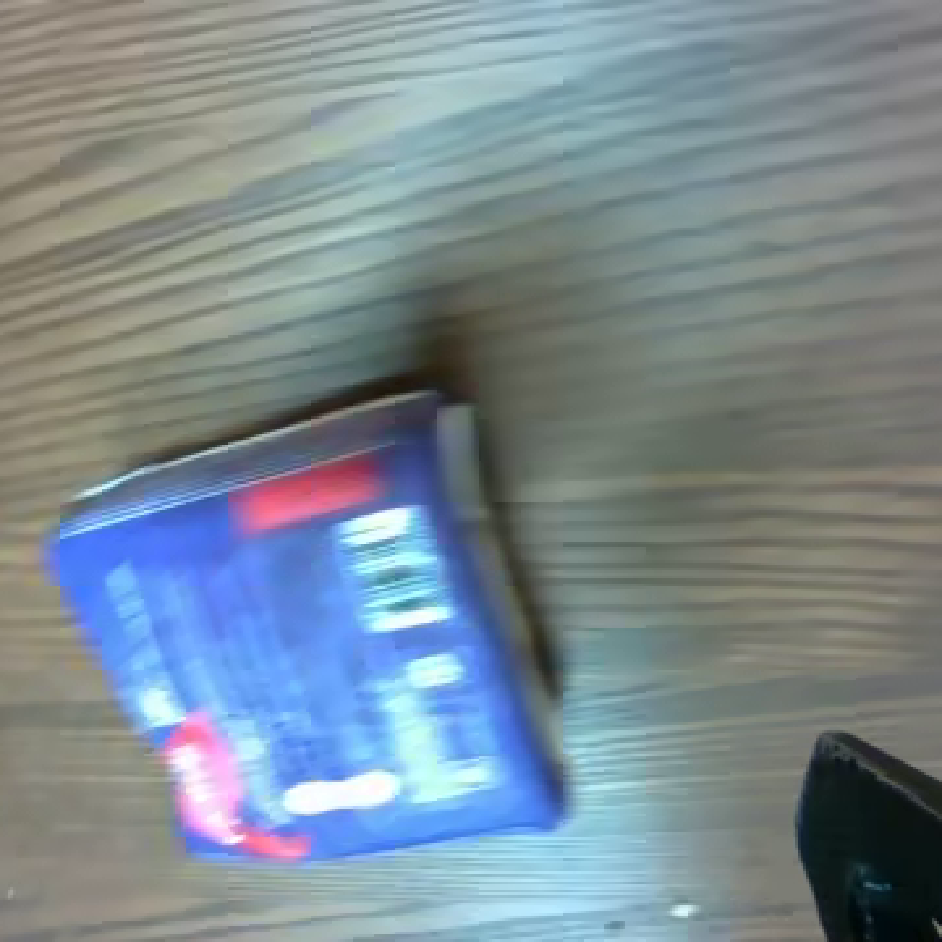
Prompt: What is the current distance between the fingertips and the barcode at column 385, row 540?
Response: 13.3 centimetres

